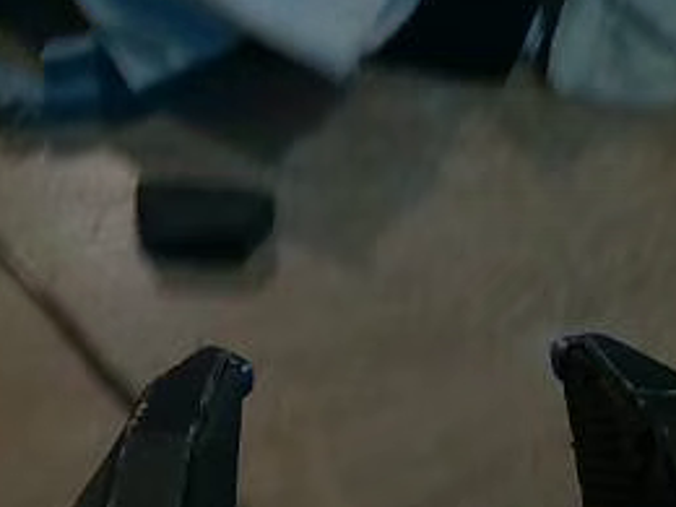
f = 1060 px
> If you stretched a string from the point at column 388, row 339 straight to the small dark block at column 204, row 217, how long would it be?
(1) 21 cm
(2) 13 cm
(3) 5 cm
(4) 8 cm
3
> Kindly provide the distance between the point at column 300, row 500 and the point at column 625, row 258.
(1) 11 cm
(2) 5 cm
1
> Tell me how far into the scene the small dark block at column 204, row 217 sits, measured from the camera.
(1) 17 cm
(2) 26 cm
2
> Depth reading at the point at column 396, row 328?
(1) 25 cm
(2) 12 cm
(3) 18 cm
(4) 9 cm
1
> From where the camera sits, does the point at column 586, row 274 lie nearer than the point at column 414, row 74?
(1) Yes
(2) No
1
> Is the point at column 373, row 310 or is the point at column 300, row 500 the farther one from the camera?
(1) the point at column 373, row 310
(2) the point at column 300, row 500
1
